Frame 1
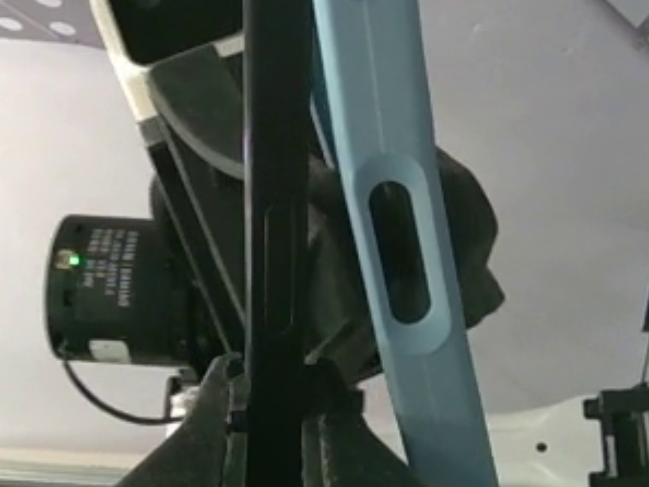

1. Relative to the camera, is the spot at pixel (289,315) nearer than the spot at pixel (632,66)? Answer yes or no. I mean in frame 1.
Yes.
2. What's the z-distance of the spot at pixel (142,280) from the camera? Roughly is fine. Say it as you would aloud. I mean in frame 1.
Thirty centimetres.
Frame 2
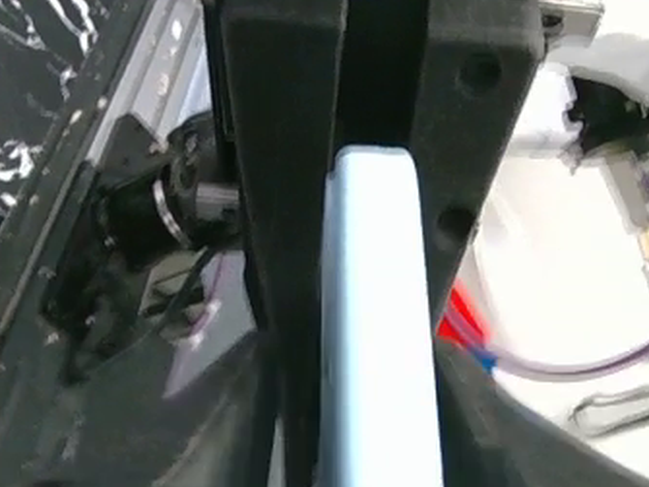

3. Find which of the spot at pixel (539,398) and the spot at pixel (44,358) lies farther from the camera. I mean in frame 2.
The spot at pixel (539,398).
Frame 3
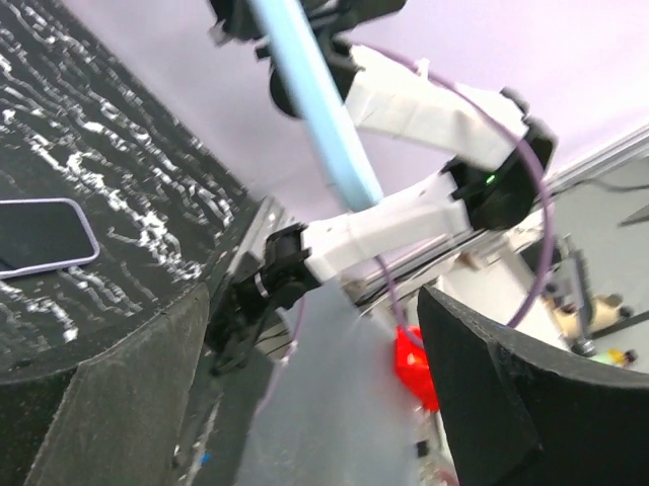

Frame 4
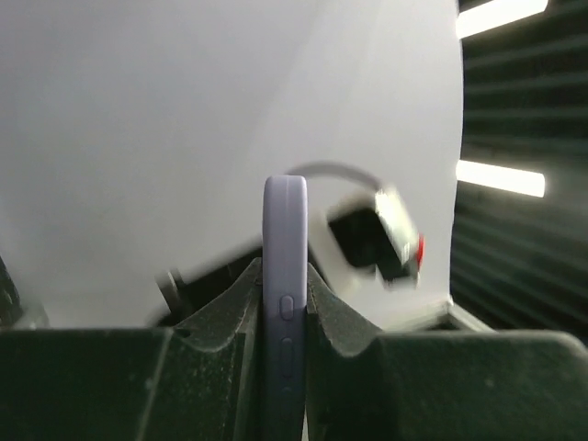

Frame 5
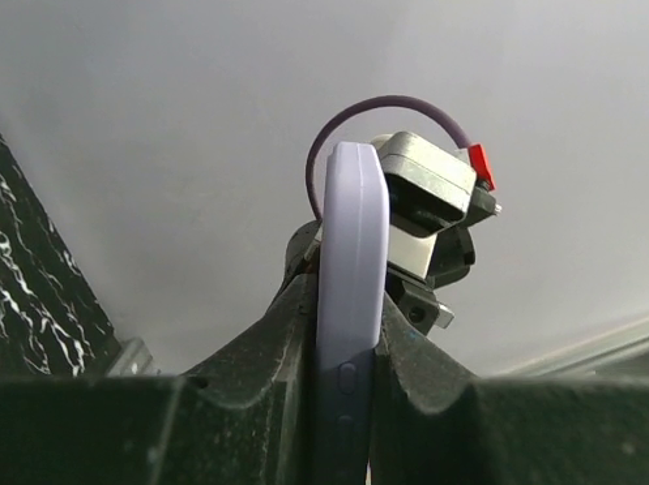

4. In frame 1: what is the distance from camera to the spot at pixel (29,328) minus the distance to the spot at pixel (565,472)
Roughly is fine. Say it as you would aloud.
Thirty-three centimetres.
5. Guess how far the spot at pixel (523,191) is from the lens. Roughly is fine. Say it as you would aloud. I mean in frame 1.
Eighty-one centimetres.
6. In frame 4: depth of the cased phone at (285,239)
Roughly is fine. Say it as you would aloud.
Ten centimetres.
